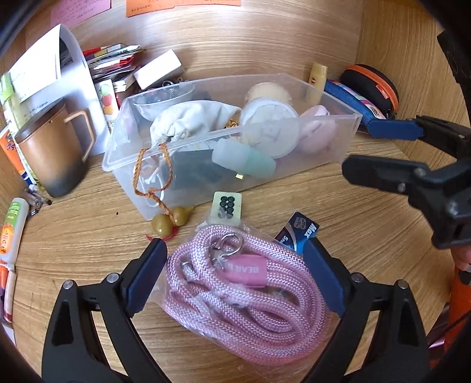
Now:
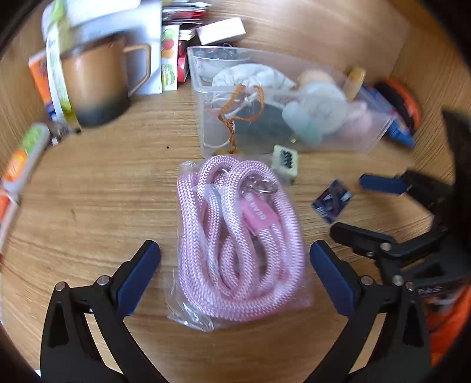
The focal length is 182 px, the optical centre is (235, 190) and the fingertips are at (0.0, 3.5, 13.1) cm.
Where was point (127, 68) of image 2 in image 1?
[76, 134]
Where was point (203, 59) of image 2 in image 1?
[144, 105]
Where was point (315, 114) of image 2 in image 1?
[258, 142]
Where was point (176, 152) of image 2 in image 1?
[124, 218]
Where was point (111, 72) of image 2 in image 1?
[60, 145]
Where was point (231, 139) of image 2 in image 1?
[161, 206]
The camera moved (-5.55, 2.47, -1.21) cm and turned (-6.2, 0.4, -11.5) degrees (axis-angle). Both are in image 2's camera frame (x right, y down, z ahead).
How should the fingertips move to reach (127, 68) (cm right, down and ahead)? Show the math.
Match in image 1: (76, 134)
Lens distortion: too large to triangulate
Depth by eye ≈ 16.7 cm
Right of the camera ≈ -14.4 cm
Down from the camera ≈ -16.2 cm
Offset = (right, down, depth) - fingertips = (-14.4, -16.2, 16.7) - (0.0, 3.5, 13.1) = (-14.4, -19.7, 3.6) cm
Between the fingers? no
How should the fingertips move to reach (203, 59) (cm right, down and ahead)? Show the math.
Match in image 1: (144, 105)
Lens distortion: too large to triangulate
Depth by eye ≈ 20.9 cm
Right of the camera ≈ -4.6 cm
Down from the camera ≈ -19.1 cm
Offset = (right, down, depth) - fingertips = (-4.6, -19.1, 20.9) - (0.0, 3.5, 13.1) = (-4.6, -22.6, 7.8) cm
Between the fingers? no
